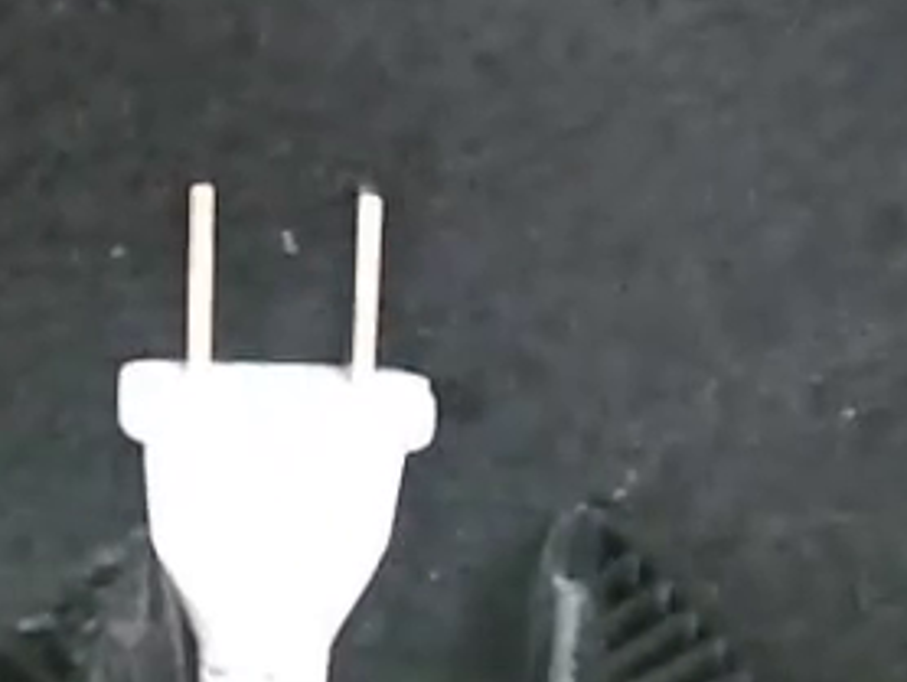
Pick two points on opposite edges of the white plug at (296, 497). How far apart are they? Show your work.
Real span ≈ 2.0 cm
Endpoints: (151, 529), (399, 475)
Apparent span = √((399 − 151)² + (529 − 475)²) = 254 px
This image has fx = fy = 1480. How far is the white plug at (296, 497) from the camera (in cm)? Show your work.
Depth = focal length × real span / apparent span = 1480 × 2.0 / 254 = 11.7 cm
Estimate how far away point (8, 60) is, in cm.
11.1
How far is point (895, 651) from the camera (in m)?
0.133
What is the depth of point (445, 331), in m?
0.120
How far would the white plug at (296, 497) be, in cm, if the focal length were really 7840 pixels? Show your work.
Depth = focal length × real span / apparent span = 7840 × 2.0 / 254 = 61.7 cm
